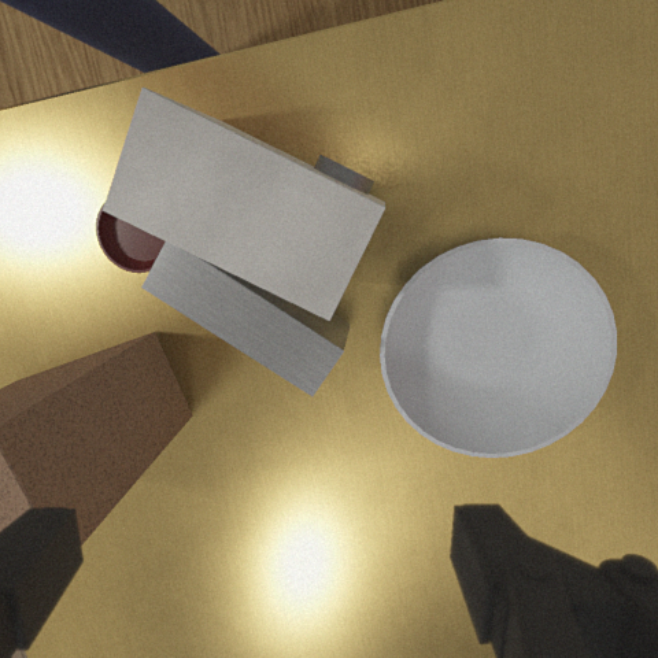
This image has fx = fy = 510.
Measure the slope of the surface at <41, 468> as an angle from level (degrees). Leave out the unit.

90

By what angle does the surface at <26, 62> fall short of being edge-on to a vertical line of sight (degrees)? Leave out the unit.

90

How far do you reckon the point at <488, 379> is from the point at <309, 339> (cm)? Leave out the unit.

13.7

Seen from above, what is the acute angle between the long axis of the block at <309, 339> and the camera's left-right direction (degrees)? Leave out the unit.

33

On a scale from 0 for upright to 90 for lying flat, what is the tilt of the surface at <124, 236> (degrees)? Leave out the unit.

90

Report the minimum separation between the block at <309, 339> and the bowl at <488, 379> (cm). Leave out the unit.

2.1

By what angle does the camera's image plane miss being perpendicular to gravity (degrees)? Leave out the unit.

16

